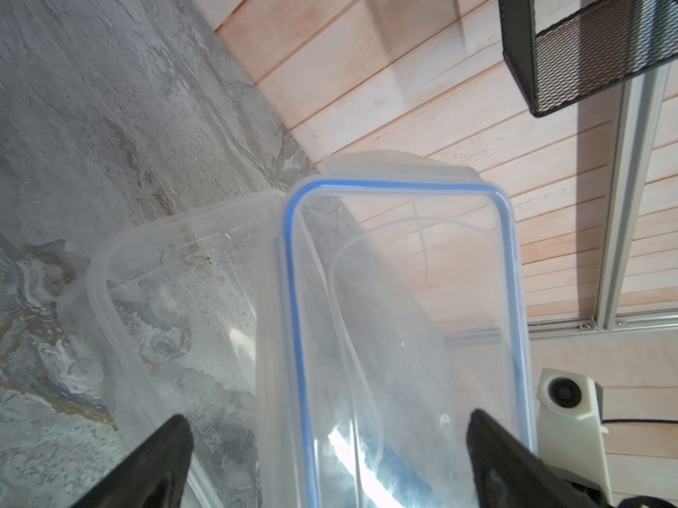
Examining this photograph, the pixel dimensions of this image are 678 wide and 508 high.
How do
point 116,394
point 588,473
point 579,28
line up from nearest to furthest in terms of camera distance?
point 116,394 < point 588,473 < point 579,28

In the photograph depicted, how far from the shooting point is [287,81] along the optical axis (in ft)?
1.228

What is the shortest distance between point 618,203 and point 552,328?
18.05 inches

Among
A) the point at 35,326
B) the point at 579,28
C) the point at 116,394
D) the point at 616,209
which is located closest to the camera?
the point at 35,326

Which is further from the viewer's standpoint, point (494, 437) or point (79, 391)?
point (79, 391)

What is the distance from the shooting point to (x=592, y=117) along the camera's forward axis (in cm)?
39.9

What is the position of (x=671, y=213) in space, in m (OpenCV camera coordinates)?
(0.553, -0.063, 0.502)

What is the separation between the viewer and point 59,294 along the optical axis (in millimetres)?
156

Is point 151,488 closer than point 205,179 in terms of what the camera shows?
Yes

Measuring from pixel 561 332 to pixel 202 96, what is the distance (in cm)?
93.2

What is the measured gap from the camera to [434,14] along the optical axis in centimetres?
31.4

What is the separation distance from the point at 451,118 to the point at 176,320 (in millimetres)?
403

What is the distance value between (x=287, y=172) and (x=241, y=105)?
8.5 cm

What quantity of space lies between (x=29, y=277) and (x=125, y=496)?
0.152 metres

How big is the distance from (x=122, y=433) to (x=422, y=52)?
1.403 ft

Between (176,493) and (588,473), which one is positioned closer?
(176,493)

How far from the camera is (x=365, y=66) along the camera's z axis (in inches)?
14.04

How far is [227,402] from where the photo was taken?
225mm

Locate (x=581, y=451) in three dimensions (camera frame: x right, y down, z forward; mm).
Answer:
(171, 131, 208)

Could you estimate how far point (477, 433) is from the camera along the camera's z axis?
0.296 feet

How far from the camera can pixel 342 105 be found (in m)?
0.397

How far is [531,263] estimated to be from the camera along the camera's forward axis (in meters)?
0.634

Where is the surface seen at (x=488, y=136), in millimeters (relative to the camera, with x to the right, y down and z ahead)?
(212, -157, 424)
